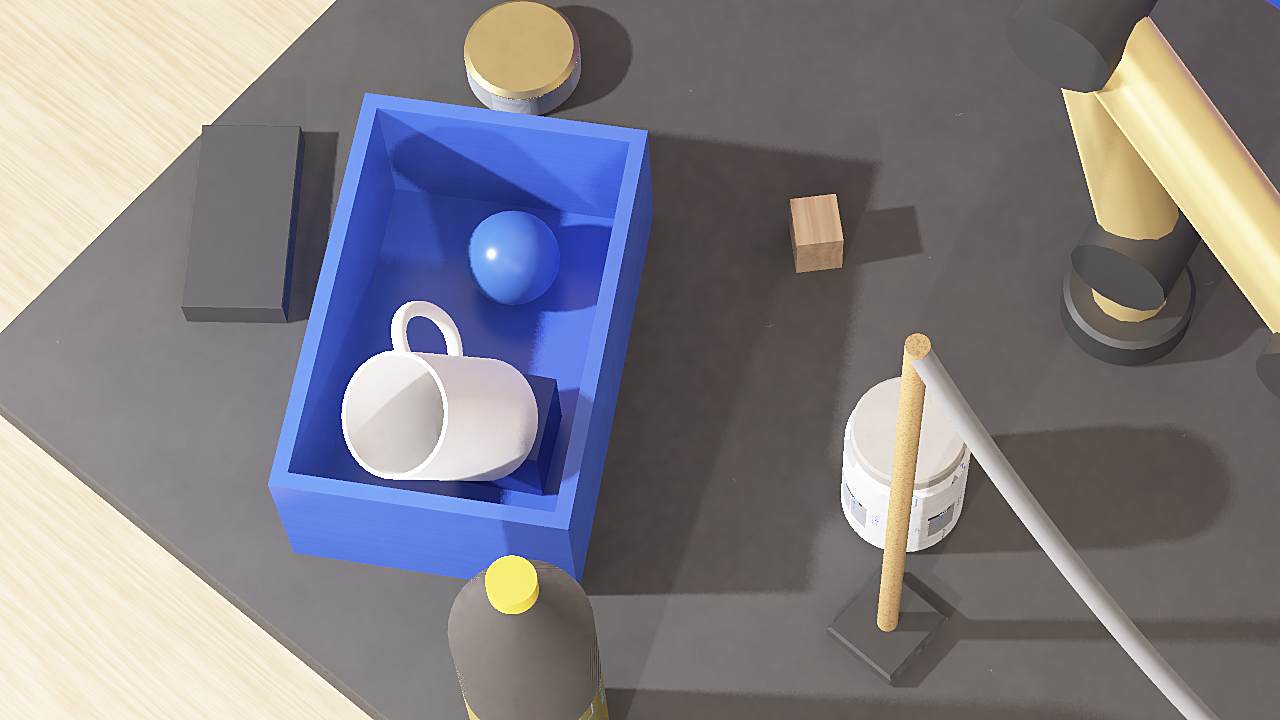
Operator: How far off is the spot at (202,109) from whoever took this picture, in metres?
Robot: Around 3.18 meters.
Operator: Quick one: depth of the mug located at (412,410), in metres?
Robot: 1.98 meters or so.
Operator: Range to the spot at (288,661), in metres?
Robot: I'd estimate 2.91 meters.
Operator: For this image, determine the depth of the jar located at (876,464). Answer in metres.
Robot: It's roughly 1.92 meters from the lens.
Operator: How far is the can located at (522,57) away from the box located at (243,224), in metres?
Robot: ~0.24 meters
